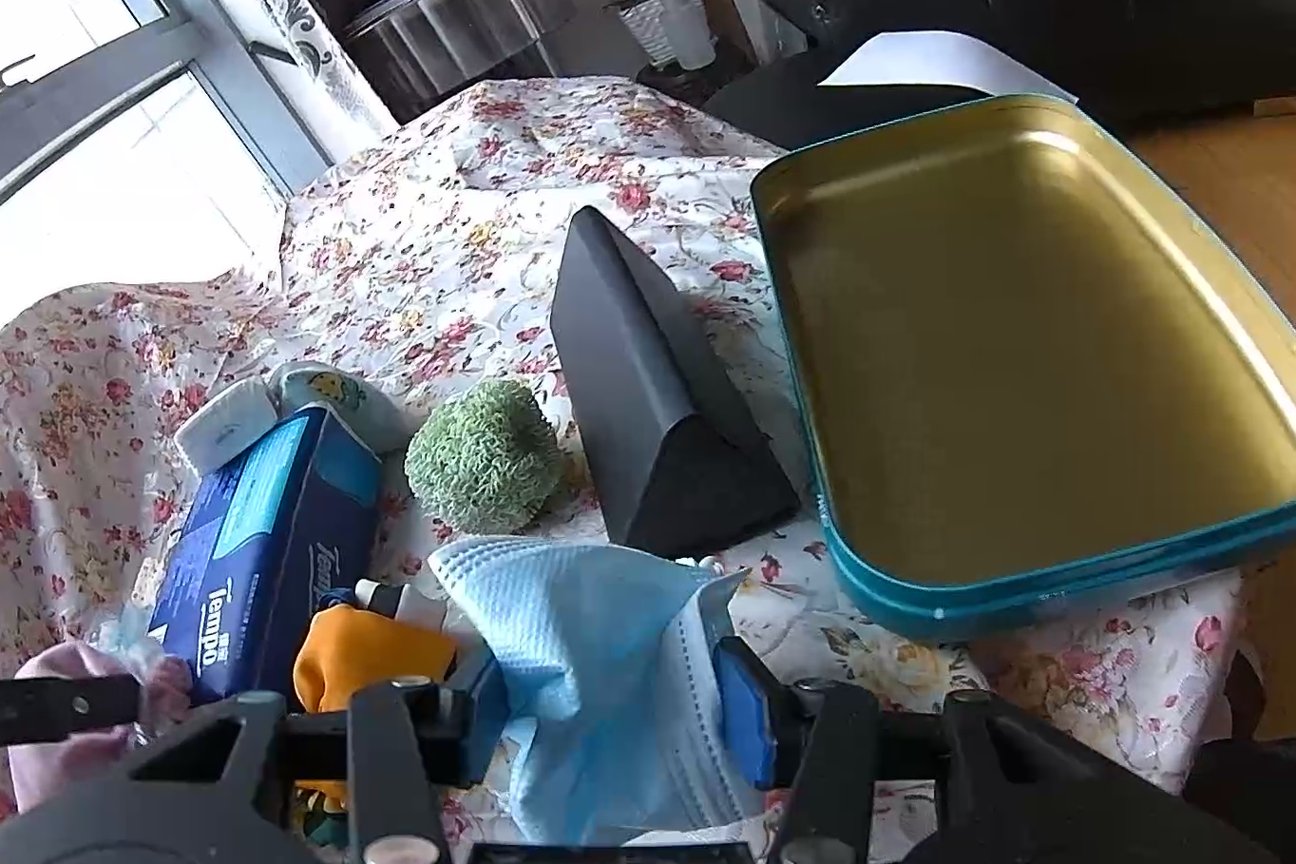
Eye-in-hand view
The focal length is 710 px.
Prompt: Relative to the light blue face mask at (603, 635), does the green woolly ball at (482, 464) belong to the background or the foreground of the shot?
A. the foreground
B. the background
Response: B.

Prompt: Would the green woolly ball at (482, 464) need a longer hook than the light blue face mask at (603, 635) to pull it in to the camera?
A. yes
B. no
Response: A.

